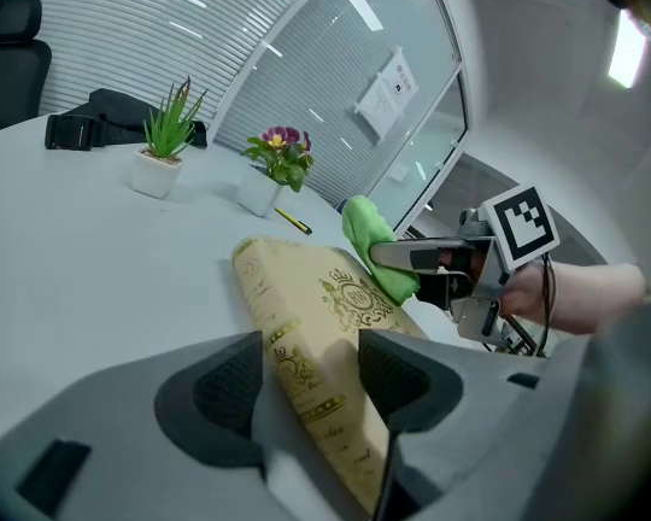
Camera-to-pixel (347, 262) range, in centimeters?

Roughly 22 cm from the viewpoint.

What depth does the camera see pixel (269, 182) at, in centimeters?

Roughly 25 cm.

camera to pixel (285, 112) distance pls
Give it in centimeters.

Pixel (285, 112) sits about 62 cm away.

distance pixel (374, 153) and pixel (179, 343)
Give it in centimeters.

It comes to 130 cm.

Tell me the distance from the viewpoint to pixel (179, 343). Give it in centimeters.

About 8 cm from the camera.

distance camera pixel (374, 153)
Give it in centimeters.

Around 107 cm.

